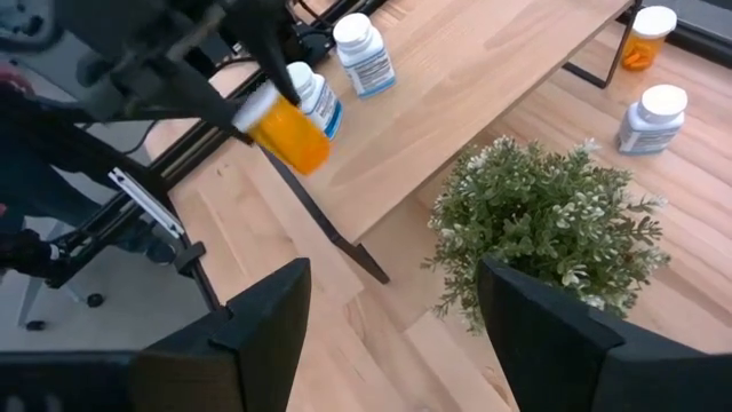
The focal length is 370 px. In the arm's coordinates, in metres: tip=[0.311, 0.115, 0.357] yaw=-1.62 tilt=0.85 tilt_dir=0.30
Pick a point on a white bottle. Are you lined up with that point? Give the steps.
White bottle: pixel (359, 41)
Going straight down, the gripper lands at: (489, 348)
Offset right in the picture ≈ -0.075 m
Offset up in the picture ≈ 0.285 m
Picture right, in the arm's axes = (cos(yaw), sin(yaw)) = (cos(-1.62), sin(-1.62)) = (-0.049, -0.999)
Picture up, in the arm's axes = (-sin(yaw), cos(yaw)) = (0.999, -0.049)
Move = offset right * picture right + offset up * picture up = -0.075 * (-0.049, -0.999) + 0.285 * (0.999, -0.049) = (0.288, 0.061) m
Goal = tip + move = (0.311, 0.115) + (0.288, 0.061) = (0.599, 0.176) m
Distance to move = sqrt(0.288^2 + 0.061^2) = 0.294 m
Lined up (within 0.02 m)? 0.294 >= 0.02, so no
